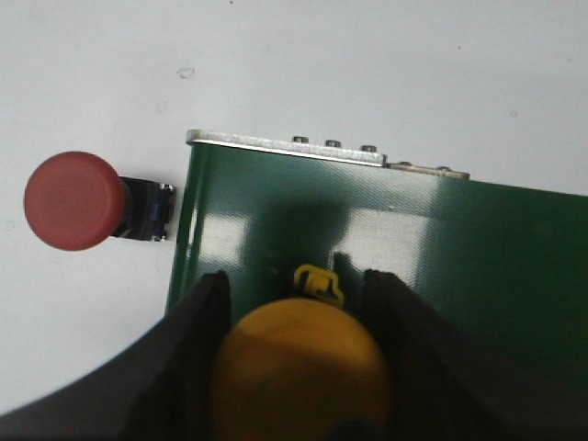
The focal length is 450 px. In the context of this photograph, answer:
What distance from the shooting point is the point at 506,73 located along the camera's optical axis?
25.1 cm

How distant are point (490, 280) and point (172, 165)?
16.9 centimetres

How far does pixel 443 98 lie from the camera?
251 mm

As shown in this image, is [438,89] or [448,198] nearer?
[448,198]

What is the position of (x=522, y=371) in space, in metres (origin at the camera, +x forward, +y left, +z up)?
(0.069, -0.035, -0.026)

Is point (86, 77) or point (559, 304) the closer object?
point (559, 304)

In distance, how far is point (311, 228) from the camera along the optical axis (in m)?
0.18

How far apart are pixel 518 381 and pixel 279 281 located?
118 millimetres

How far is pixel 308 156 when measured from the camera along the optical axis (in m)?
0.18

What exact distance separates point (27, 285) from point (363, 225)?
188 millimetres

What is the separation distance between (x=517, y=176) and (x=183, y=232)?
179 mm

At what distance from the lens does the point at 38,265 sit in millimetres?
248

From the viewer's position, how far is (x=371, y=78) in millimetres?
252

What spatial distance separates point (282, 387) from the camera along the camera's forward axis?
0.09m

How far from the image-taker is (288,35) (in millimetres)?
255

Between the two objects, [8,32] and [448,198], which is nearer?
[448,198]

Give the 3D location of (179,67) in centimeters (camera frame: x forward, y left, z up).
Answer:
(25.5, 6.4, 7.5)

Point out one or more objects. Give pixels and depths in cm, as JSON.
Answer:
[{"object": "yellow button", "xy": [303, 368], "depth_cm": 9.2}, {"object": "red button", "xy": [74, 201], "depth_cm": 17.6}]
